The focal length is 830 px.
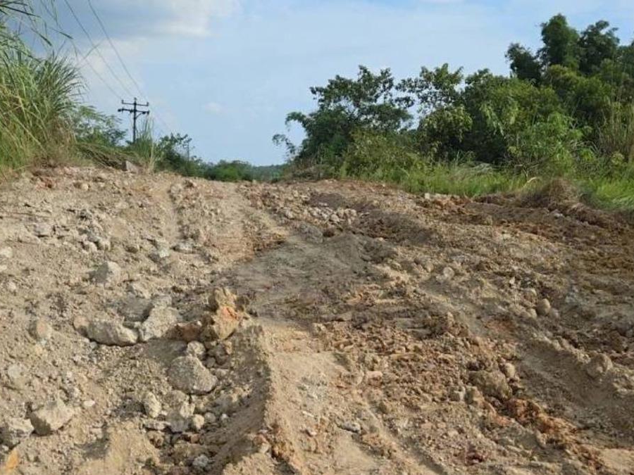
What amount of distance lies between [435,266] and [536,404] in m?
1.84

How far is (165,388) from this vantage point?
3239mm

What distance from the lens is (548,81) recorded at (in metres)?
12.7

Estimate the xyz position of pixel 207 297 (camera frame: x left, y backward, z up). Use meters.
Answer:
(0.56, -4.19, -0.30)

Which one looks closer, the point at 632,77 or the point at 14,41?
the point at 14,41

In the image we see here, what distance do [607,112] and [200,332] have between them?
28.1 feet

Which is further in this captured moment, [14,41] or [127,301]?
[14,41]

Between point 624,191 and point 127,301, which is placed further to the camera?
point 624,191

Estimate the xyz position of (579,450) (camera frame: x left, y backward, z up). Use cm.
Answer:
(-93, -295, -76)

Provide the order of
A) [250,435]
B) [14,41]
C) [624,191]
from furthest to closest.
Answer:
[624,191]
[14,41]
[250,435]

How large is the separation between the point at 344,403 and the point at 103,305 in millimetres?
1391

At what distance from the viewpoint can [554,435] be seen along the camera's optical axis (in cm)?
305

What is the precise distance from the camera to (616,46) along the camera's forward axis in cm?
1536

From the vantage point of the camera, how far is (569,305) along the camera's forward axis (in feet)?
14.4

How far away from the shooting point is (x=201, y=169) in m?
13.8

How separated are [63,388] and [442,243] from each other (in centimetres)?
303

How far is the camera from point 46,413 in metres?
2.93

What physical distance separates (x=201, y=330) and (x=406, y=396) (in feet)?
3.04

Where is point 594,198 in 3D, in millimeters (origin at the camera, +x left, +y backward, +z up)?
(-2289, -6851, 319)

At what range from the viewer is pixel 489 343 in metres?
3.85

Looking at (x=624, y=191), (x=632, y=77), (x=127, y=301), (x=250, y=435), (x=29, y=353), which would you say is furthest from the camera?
(x=632, y=77)

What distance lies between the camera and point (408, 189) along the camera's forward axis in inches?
330

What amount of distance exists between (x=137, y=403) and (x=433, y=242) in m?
2.93
